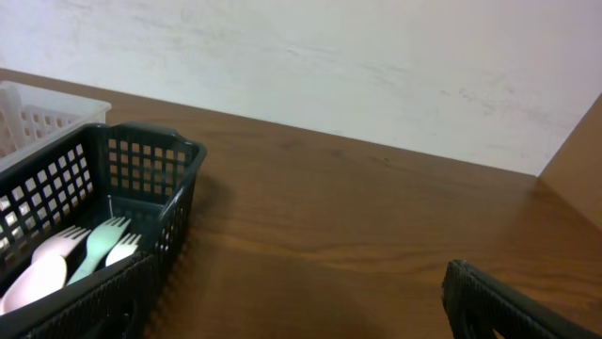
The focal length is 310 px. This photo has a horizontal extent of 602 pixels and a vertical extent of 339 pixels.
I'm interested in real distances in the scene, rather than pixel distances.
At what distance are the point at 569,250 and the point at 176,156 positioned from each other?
556 millimetres

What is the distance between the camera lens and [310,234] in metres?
0.36

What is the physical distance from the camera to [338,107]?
23.61 inches

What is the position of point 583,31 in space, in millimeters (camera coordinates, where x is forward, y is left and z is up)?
(516, -485, 232)

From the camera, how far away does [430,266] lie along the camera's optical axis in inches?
14.06

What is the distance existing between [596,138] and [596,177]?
0.07m

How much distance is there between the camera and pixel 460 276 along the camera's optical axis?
0.284 feet

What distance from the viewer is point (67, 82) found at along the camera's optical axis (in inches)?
23.04

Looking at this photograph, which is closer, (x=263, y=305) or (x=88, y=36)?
(x=263, y=305)

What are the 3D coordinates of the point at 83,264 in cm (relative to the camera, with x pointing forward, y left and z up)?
(25.7, 18.3, -8.1)

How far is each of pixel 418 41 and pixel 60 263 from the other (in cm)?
57.7

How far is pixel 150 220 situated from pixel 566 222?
2.113ft

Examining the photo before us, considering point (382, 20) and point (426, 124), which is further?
point (426, 124)

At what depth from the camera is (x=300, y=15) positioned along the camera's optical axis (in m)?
0.52

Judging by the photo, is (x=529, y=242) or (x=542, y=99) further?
(x=542, y=99)

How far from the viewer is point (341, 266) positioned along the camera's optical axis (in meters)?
0.33

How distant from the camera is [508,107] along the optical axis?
0.59 metres

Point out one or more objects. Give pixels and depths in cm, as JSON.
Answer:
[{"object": "green basket", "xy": [141, 161], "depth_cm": 32.1}, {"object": "pale wall", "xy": [328, 56], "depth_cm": 55.0}]
